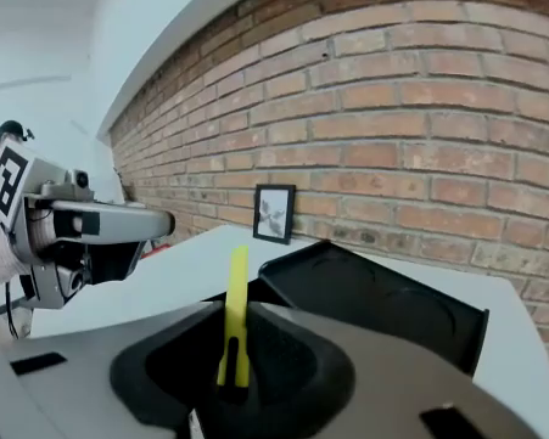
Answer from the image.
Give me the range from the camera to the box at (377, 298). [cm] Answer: About 18.7 cm
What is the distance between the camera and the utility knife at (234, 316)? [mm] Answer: About 105 mm
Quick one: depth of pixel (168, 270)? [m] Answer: About 0.364 m
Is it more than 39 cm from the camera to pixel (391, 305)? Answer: No
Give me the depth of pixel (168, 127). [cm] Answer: About 67.9 cm
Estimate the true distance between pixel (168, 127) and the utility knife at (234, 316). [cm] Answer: About 86.8 cm
